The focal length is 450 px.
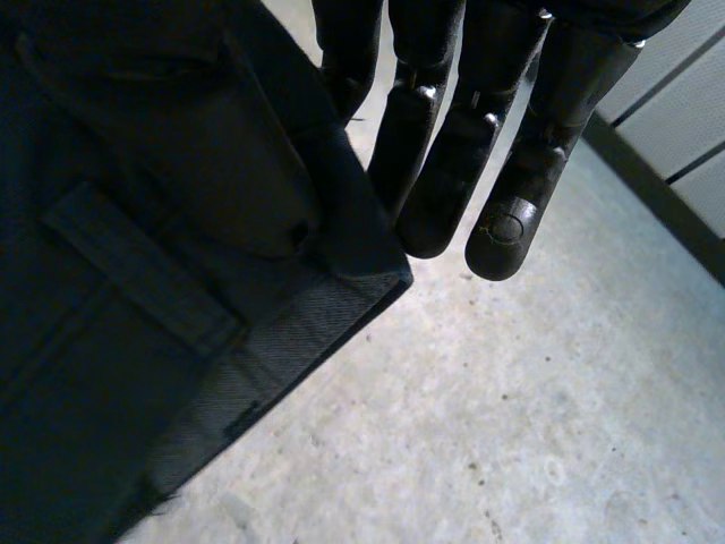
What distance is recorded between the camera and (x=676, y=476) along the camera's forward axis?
754 mm

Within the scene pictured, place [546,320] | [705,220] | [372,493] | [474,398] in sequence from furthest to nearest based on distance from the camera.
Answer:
[705,220] → [546,320] → [474,398] → [372,493]

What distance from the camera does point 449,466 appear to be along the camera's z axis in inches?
22.48

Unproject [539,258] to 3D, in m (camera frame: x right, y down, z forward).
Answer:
(0.367, -0.019, 0.903)

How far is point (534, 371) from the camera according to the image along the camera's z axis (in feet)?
2.397

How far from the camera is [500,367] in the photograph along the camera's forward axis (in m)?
0.701

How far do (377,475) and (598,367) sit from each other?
50.9 centimetres

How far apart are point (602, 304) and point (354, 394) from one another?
62.4 centimetres

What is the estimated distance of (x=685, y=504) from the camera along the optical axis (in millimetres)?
730

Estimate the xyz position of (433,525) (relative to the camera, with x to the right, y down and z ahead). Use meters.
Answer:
(0.088, 0.303, 0.522)

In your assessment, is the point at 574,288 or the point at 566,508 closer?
the point at 566,508

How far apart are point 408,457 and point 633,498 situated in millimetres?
408

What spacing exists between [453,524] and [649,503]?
38.4 centimetres

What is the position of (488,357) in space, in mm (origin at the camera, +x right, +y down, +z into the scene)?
(205, 140, 701)

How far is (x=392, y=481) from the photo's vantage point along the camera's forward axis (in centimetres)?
52.9

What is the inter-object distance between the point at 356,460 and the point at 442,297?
0.302 m

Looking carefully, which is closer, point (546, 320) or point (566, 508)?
point (566, 508)

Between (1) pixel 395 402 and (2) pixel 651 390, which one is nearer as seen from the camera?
(1) pixel 395 402

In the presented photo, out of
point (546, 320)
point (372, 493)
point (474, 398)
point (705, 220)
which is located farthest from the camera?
point (705, 220)

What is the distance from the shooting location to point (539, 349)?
0.764 metres

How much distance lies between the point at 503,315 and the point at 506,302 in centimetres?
3.3

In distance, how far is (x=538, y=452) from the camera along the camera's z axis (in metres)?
0.648

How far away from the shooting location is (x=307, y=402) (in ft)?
1.768
